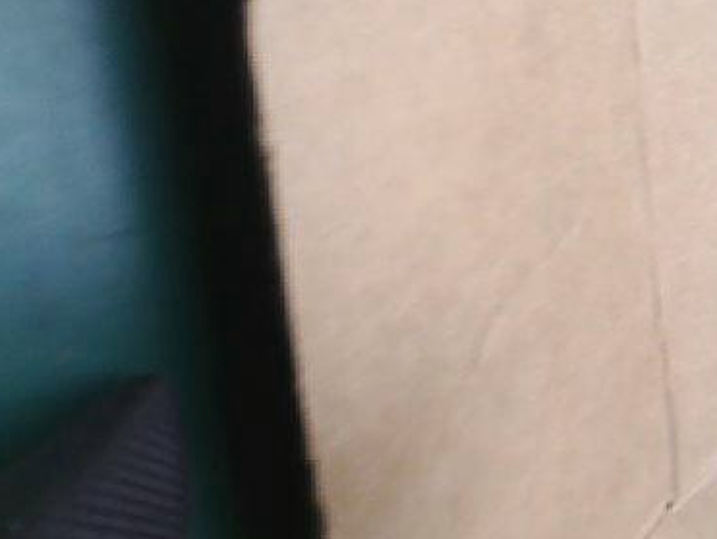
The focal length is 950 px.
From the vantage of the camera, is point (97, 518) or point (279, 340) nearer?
point (97, 518)

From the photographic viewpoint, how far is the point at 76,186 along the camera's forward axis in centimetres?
11.5

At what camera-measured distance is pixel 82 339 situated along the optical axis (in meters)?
0.119

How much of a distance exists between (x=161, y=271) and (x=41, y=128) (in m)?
0.023

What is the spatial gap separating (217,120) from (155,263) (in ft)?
0.065

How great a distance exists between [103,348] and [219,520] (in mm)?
31

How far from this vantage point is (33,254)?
114mm

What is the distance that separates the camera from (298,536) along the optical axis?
0.143 metres

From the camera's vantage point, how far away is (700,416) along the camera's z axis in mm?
208

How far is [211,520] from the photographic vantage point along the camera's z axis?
0.134 m

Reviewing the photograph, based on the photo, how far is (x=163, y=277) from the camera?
0.407 feet

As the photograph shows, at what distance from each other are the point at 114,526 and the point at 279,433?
36 millimetres

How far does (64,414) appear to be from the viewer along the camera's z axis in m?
0.119

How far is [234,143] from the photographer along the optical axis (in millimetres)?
127

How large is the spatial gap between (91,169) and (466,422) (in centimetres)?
7.7

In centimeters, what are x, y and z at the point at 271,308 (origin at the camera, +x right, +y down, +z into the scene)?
(-1.2, 0.5, 13.5)

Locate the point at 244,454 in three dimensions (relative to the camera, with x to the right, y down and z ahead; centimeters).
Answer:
(-1.5, 2.5, 13.6)

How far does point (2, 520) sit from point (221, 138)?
55 millimetres

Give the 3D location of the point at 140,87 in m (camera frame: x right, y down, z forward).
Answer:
(-0.026, -0.022, 0.118)

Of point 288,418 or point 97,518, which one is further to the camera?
point 288,418
